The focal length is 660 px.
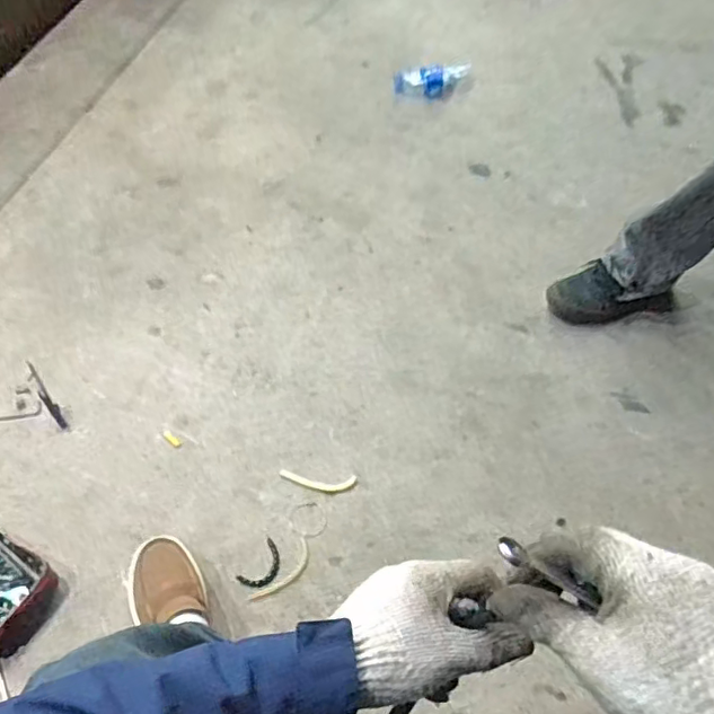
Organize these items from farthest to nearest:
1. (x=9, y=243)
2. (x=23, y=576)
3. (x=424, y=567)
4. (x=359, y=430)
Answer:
(x=9, y=243), (x=359, y=430), (x=23, y=576), (x=424, y=567)

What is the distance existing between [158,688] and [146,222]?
3.719 feet

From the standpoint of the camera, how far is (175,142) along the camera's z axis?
1.476 m

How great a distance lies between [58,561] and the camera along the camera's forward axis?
0.895 m

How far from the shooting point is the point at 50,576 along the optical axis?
34.25 inches

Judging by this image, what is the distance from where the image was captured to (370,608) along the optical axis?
0.399m

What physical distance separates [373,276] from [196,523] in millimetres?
595

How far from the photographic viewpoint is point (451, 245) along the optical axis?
1.397 m

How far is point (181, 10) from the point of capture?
5.569ft

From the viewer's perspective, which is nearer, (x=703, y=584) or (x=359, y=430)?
(x=703, y=584)

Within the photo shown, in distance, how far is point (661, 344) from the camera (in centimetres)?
125.3

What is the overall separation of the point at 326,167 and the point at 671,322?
0.732 m

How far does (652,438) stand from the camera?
116.7 centimetres

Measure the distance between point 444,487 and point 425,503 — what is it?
45mm

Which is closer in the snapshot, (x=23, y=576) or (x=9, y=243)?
(x=23, y=576)

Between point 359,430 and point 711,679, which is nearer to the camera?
point 711,679

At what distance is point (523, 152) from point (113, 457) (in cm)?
106.2

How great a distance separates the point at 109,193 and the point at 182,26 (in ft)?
1.714

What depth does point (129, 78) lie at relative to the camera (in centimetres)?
156.8

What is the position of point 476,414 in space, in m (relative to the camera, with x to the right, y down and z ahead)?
(0.198, 0.109, 1.159)

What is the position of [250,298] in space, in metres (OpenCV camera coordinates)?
(-0.201, -0.095, 1.249)

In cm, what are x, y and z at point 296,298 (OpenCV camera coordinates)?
(-11.9, -9.5, 126.3)

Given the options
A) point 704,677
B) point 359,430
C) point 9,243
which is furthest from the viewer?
point 9,243
